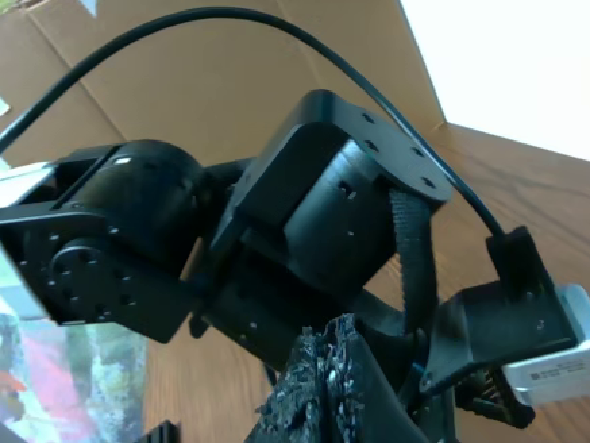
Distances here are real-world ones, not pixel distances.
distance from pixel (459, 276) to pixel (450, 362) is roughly 0.441 metres
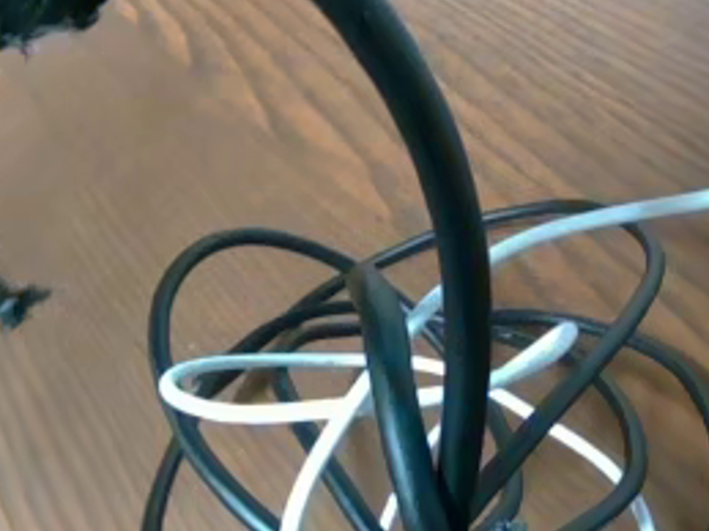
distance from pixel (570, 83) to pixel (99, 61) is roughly 0.246 metres
